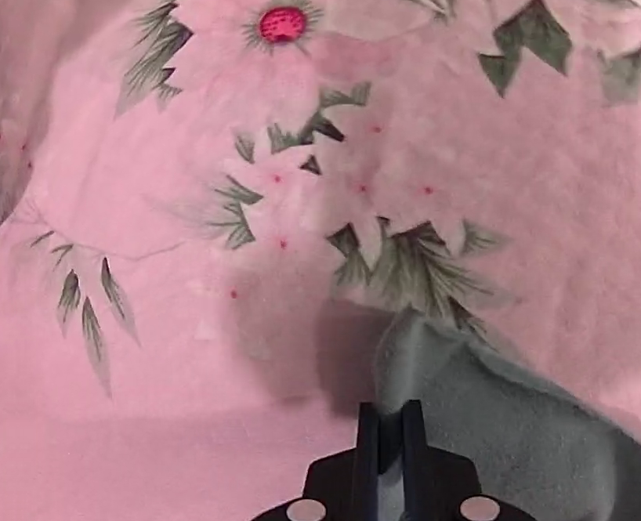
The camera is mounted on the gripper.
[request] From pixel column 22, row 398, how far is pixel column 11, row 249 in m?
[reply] 0.050 metres
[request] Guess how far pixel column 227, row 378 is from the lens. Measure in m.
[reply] 0.131 metres
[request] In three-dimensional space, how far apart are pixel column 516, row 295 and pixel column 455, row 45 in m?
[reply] 0.078 metres
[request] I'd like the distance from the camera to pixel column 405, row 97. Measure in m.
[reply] 0.133 metres
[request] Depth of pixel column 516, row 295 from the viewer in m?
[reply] 0.127 metres
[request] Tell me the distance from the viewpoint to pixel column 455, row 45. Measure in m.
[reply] 0.133 metres
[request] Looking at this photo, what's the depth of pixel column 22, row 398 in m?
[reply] 0.137 metres
